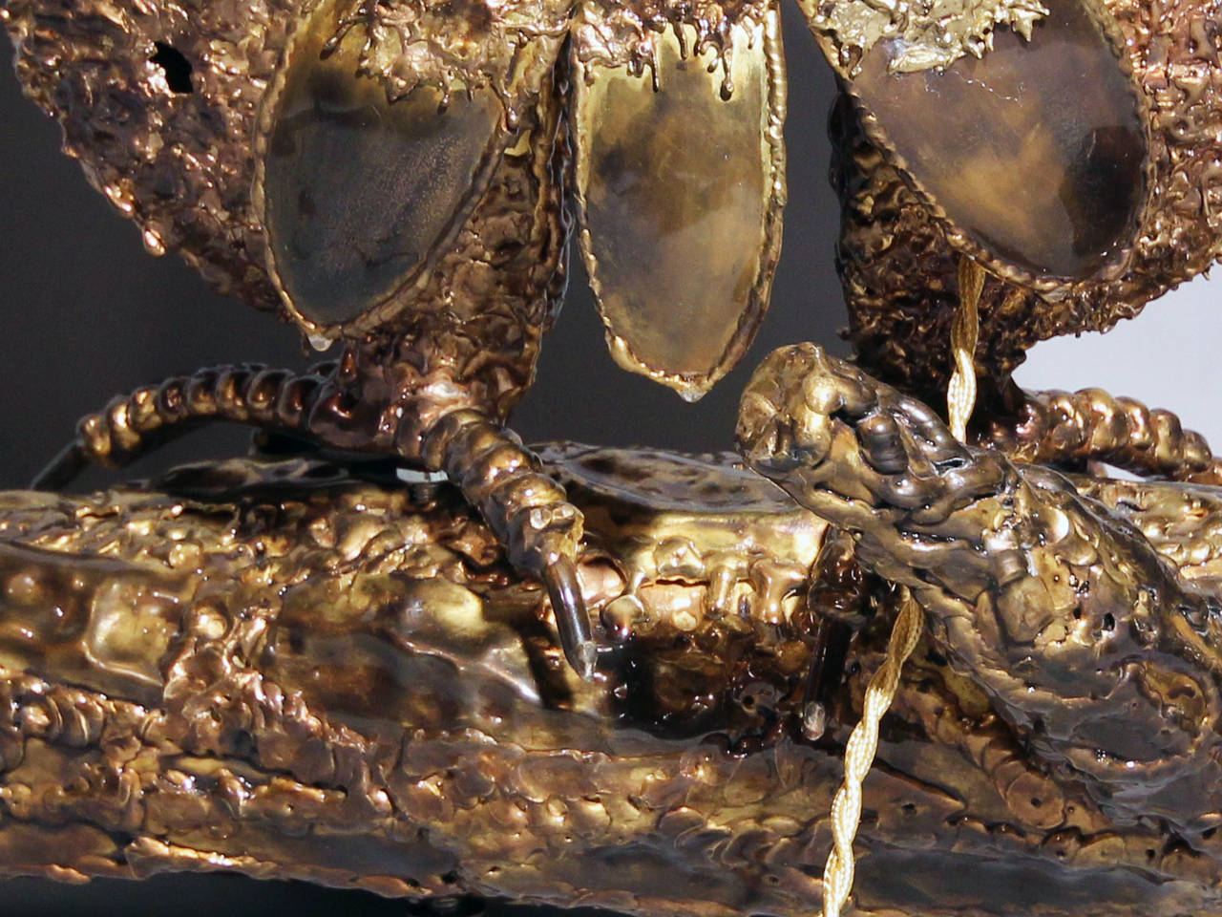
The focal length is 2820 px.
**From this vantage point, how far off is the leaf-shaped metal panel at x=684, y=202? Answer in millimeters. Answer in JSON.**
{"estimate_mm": 613}

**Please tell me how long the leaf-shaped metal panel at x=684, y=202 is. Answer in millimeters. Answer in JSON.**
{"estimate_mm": 77}

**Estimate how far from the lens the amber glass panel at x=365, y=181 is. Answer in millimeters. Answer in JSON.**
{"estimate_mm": 626}

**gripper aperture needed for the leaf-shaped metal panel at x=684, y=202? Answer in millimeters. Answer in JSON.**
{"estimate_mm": 43}

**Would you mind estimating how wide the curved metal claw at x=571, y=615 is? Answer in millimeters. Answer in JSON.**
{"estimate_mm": 7}

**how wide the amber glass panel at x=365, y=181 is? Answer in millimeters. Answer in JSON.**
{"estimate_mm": 44}

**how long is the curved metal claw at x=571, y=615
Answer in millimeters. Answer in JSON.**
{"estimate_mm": 28}

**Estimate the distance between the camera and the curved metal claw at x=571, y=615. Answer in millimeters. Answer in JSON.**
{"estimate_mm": 625}

